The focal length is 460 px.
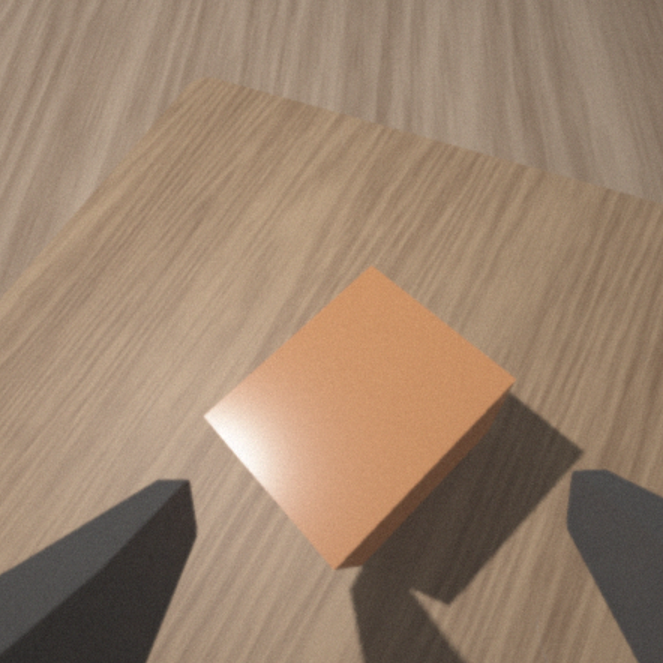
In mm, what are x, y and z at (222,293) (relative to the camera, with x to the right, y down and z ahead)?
(-55, -19, 240)

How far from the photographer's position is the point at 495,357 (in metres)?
0.20

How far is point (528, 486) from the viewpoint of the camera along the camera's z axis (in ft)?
0.57

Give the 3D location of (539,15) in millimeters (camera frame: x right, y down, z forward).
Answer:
(130, -196, 295)

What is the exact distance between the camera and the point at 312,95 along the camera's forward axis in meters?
0.30

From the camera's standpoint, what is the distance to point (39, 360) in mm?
241

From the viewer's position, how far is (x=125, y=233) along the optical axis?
0.885ft

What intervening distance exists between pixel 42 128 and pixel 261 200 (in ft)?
0.59

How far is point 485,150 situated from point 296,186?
10.5cm

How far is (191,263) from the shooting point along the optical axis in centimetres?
25.2

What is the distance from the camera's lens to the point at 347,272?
9.15 inches

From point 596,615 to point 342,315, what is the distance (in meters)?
0.14

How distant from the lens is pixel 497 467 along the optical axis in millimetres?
179
